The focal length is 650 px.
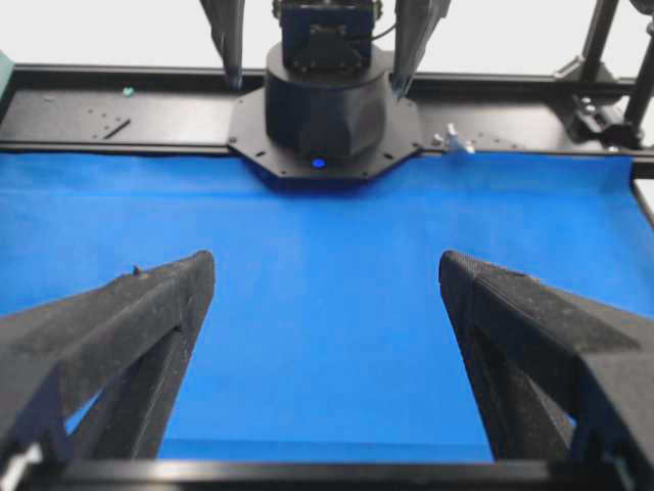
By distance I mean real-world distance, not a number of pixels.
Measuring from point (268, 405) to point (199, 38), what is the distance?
610mm

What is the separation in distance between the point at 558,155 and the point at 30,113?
0.58 meters

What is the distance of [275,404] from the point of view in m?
0.46

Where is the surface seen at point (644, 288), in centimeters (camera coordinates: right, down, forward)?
(27.7, 4.0, 54.6)

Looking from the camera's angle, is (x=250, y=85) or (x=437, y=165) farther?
(x=250, y=85)

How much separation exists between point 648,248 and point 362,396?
0.31 metres

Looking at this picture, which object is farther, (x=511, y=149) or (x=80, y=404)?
(x=511, y=149)

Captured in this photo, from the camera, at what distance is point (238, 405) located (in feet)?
1.50

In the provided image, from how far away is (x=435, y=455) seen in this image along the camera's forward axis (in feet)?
1.42

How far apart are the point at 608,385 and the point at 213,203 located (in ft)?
1.82

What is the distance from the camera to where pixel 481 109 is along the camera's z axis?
75.8cm

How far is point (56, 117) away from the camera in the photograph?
74.0cm

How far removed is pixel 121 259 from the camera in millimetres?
564

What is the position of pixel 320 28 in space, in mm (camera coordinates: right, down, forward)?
(4, -193, 590)

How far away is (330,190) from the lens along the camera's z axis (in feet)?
2.08

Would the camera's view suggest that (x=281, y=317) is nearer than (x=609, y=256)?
Yes

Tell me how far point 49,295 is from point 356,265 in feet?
0.84

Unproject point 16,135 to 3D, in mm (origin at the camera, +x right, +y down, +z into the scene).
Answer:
(-328, -116, 711)

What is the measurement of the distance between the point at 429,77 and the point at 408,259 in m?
0.31

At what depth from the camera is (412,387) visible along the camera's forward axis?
1.545ft

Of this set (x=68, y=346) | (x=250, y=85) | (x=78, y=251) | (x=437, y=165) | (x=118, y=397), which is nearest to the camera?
(x=68, y=346)

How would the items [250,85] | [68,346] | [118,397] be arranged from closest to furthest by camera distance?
1. [68,346]
2. [118,397]
3. [250,85]

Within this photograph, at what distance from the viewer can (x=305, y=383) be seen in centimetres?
47.3
